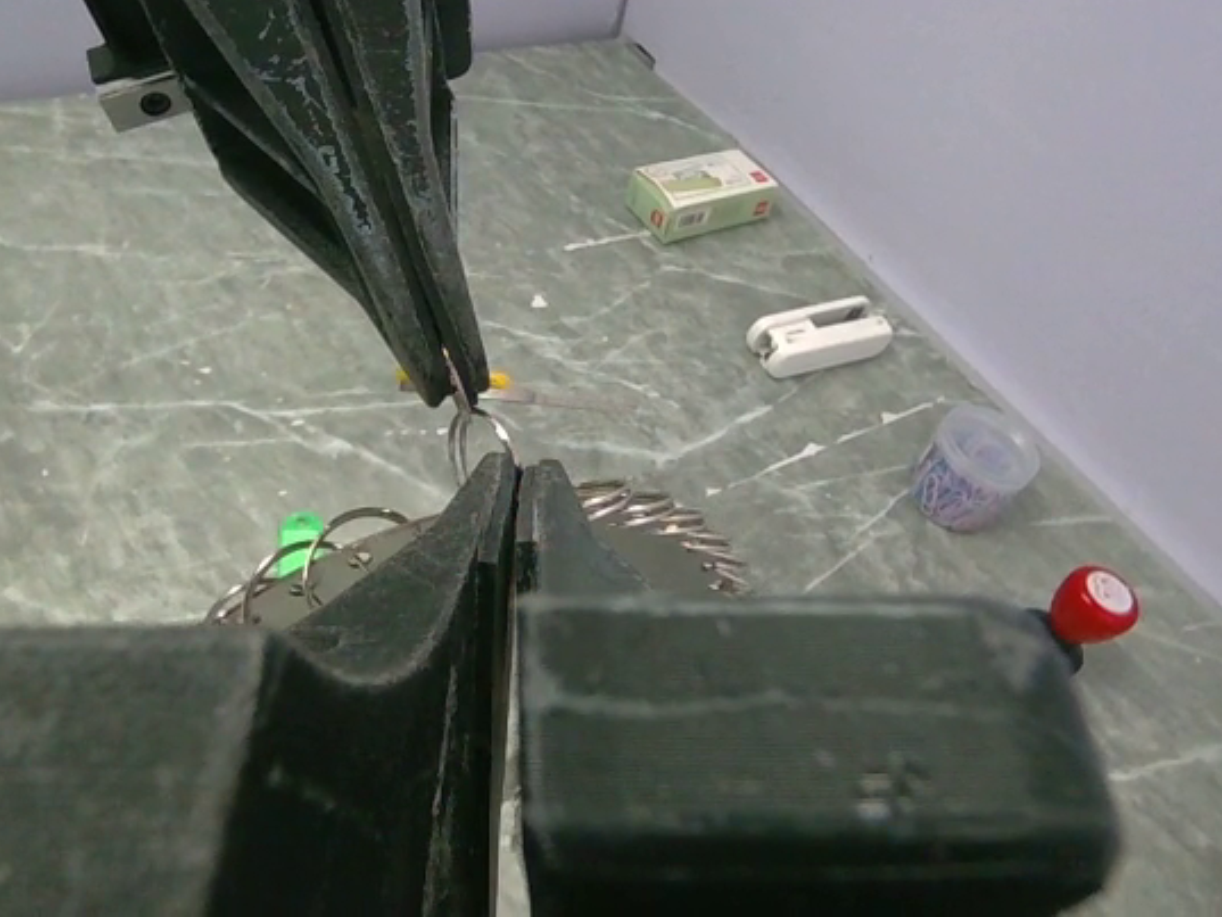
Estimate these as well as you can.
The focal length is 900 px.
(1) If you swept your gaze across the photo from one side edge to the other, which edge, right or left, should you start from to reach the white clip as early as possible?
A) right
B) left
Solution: A
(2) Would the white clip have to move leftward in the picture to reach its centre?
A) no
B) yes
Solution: B
